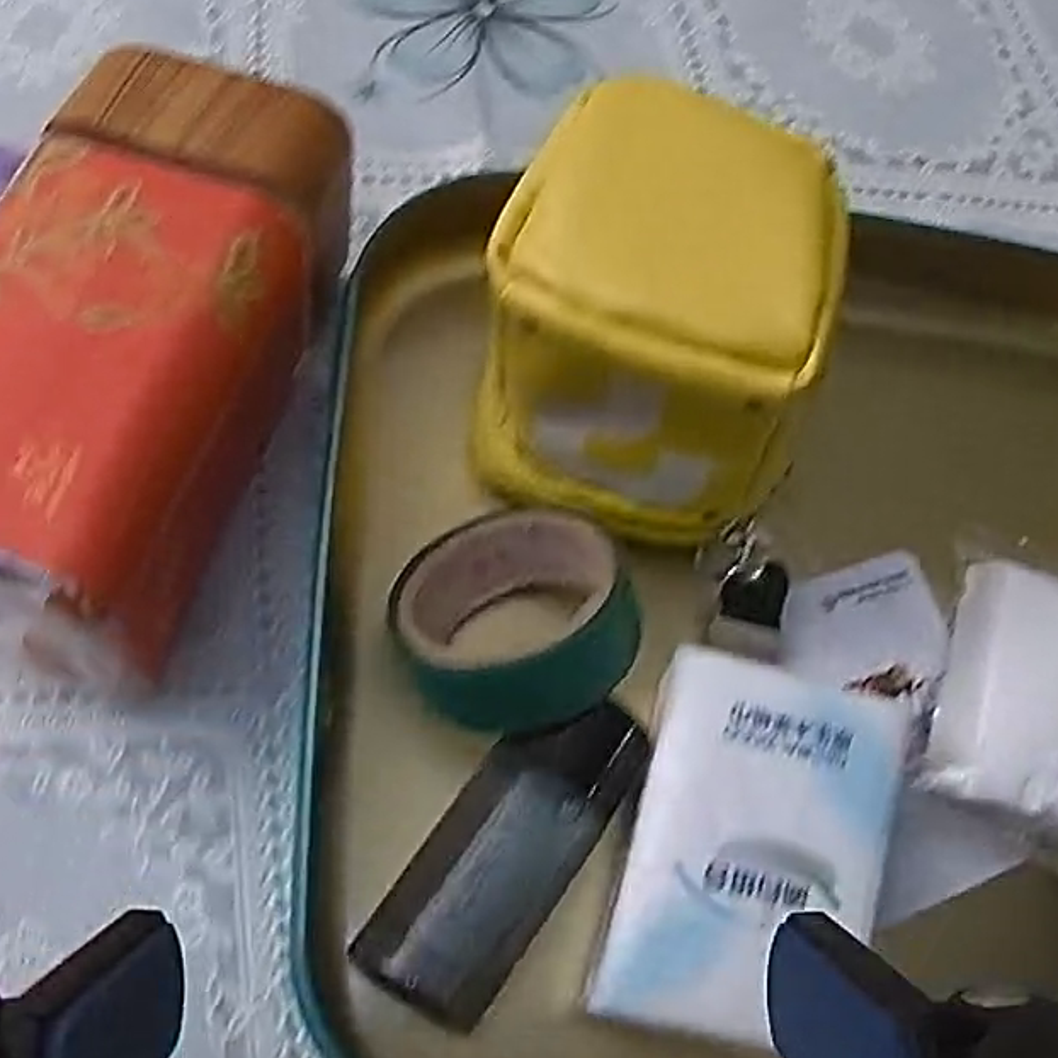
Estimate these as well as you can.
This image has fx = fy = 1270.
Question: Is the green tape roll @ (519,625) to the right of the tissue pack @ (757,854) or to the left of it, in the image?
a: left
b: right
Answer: a: left

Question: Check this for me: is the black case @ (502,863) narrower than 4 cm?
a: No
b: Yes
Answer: b: Yes

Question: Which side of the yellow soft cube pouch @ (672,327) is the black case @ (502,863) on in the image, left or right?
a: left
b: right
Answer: a: left

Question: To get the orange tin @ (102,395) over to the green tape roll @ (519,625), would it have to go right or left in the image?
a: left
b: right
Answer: b: right

